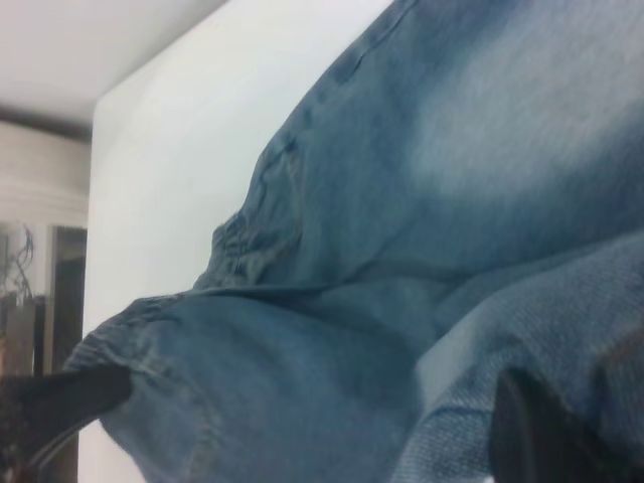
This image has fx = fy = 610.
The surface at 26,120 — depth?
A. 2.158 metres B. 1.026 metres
B.
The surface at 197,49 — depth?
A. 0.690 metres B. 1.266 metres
A.
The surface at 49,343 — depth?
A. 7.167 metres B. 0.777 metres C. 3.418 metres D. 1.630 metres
D.
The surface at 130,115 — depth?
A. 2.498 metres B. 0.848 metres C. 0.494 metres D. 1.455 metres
B.
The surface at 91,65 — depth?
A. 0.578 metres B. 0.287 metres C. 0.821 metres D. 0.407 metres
C.
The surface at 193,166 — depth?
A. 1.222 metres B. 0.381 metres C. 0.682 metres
C.
